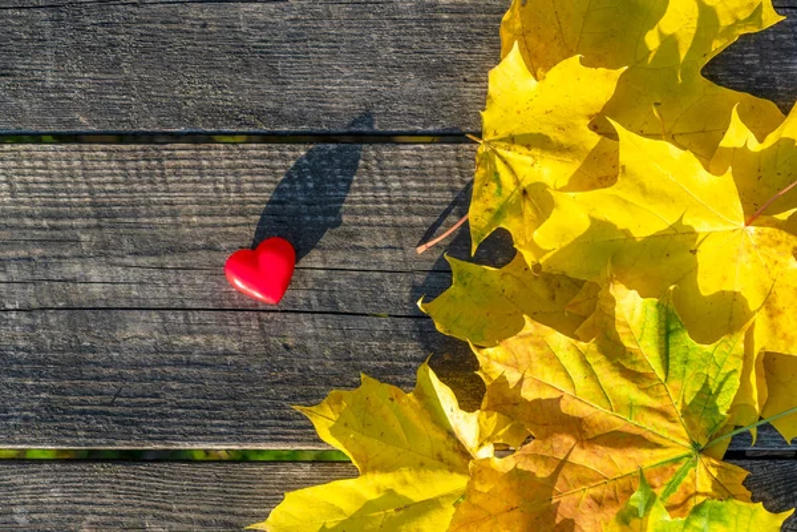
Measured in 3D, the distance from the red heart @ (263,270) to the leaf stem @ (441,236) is 3.1 inches.
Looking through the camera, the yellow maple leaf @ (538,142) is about 17.1 inches away.
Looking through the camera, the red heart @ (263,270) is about 18.3 inches away.
